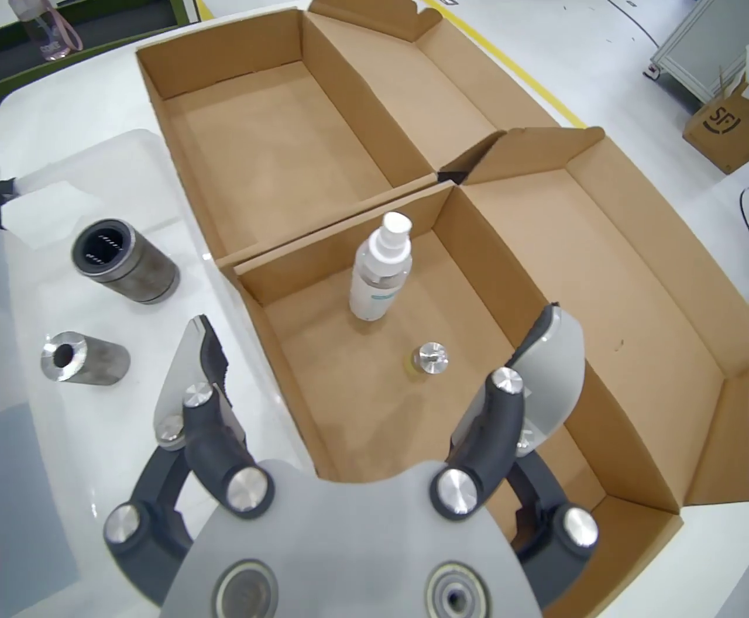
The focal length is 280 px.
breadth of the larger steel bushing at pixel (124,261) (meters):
0.052
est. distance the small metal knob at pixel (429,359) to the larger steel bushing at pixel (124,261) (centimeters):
24.5
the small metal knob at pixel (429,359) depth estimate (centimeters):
21.8
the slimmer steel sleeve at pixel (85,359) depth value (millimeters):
198
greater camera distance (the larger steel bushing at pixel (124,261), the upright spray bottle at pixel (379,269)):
larger steel bushing
